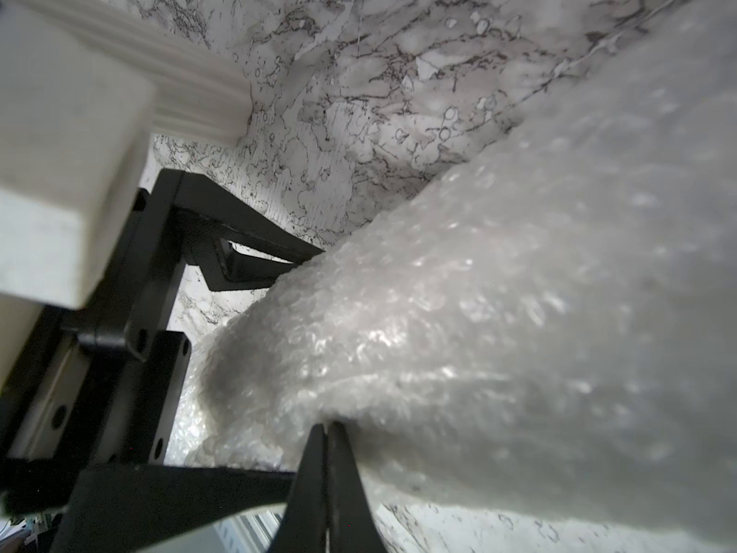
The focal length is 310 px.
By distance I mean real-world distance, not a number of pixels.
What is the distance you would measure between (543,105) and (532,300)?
0.311 feet

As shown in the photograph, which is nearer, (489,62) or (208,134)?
(489,62)

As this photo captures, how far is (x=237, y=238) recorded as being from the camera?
123 millimetres

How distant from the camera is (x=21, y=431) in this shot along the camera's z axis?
73mm

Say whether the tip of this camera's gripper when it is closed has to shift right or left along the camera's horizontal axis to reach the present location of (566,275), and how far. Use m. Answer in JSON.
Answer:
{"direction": "right", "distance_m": 0.050}

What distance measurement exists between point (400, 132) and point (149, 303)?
13.5 cm

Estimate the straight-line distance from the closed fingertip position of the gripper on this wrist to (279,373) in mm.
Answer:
28

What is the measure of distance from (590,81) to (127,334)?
16.5 centimetres

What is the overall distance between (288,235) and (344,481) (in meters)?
0.092

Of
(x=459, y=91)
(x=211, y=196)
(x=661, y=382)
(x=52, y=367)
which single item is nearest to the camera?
(x=661, y=382)

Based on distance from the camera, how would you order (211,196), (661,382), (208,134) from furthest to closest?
(208,134) > (211,196) > (661,382)

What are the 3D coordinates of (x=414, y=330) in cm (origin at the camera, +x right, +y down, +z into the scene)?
(1.1, 1.3, 8.4)

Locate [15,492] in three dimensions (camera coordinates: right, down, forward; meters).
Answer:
(-0.090, 0.052, 0.069)

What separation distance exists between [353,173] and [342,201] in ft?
0.055

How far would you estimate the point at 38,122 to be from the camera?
0.119 feet

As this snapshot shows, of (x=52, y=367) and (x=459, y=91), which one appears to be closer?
(x=52, y=367)

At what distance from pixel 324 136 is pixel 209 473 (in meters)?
0.168

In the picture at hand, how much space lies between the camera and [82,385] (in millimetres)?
92

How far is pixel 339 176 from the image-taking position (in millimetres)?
183

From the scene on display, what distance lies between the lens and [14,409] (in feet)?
0.233

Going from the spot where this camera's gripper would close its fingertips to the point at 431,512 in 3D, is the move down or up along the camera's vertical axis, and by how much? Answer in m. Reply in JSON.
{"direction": "down", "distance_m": 0.068}

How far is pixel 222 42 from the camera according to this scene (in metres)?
0.231

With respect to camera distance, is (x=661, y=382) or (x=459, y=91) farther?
(x=459, y=91)

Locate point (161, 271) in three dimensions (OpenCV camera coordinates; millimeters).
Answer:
(-79, -2, 108)

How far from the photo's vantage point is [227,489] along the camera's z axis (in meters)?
0.086

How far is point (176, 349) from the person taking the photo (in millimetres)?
124

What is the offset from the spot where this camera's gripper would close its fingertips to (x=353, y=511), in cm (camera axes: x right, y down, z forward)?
(0.9, -0.4, -3.2)
